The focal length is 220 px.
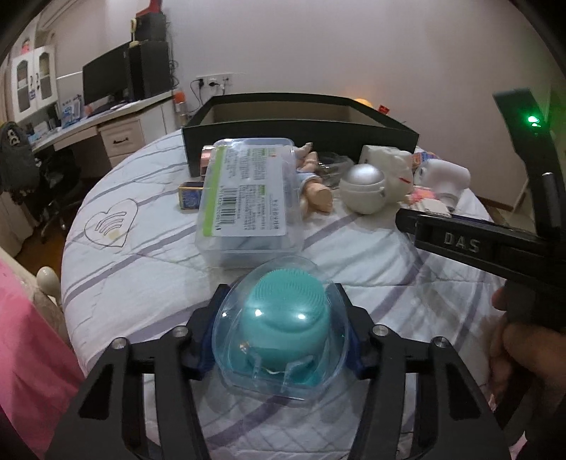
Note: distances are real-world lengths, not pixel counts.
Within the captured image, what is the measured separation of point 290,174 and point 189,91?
149.2cm

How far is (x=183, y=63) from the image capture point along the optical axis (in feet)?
3.319

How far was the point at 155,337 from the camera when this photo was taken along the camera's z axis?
0.313 ft

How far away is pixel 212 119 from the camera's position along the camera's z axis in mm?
321

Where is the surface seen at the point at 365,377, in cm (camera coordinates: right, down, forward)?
(3.3, 5.5, 6.5)

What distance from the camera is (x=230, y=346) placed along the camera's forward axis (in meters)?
0.084

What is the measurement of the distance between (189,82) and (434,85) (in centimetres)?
174.7

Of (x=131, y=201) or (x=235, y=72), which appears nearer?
(x=131, y=201)

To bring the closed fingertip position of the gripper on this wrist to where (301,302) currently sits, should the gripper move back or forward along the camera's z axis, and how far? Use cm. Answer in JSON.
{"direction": "back", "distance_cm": 4.0}

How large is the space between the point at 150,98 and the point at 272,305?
1.263m

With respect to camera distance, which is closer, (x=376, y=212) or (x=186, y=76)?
(x=376, y=212)

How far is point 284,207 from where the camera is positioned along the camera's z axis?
0.125 metres

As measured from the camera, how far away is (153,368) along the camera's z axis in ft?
0.206

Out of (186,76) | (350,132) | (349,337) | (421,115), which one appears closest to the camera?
(349,337)

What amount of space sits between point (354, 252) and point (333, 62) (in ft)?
4.702

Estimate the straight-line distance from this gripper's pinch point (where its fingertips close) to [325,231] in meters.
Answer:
0.059

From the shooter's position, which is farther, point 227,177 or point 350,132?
point 350,132

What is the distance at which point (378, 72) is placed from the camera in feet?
3.398

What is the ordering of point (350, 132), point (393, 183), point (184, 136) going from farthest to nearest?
point (350, 132)
point (184, 136)
point (393, 183)

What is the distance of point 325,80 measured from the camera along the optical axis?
112.7 cm

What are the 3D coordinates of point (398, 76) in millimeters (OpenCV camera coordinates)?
(827, -1066, 1029)

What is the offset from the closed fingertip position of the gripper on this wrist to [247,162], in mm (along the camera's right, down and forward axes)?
(-20, -81, 9)

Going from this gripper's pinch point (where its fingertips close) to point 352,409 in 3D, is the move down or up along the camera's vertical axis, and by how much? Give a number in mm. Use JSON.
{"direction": "down", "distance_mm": 48}

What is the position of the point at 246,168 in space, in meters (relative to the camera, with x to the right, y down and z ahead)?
(-0.021, -0.042, 0.137)

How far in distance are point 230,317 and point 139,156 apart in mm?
299

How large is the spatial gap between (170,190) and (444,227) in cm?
22.8

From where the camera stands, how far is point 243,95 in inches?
13.96
